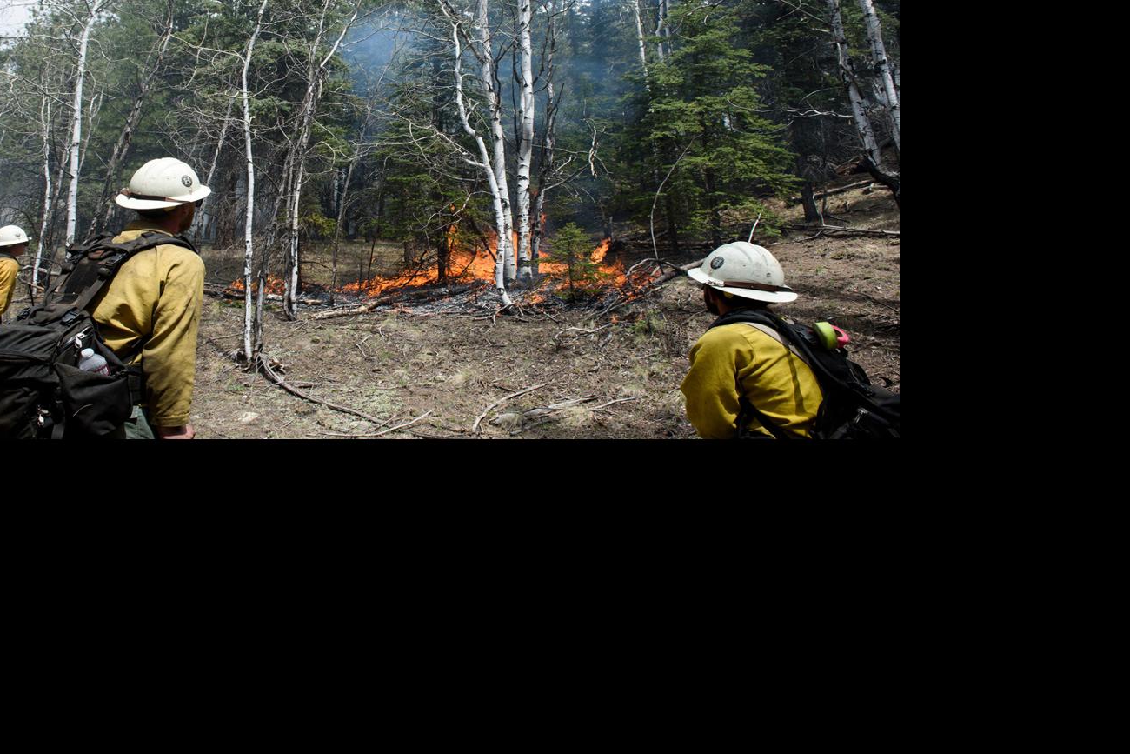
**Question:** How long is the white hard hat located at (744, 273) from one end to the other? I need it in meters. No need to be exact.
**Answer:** roughly 0.30 m

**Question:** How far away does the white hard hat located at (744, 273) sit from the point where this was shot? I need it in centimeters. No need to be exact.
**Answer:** roughly 244 cm

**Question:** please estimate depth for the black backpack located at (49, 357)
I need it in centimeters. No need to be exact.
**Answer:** roughly 222 cm

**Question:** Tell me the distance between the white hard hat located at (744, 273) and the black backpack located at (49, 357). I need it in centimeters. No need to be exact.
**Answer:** roughly 197 cm

